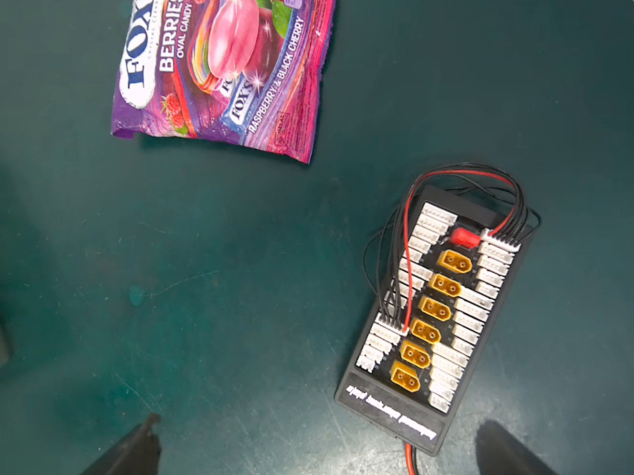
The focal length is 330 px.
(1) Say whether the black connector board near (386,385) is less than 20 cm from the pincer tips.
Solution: Yes
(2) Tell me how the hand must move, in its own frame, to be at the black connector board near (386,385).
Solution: Right: 4.4 cm / down: 6.6 cm / forward: 8.1 cm
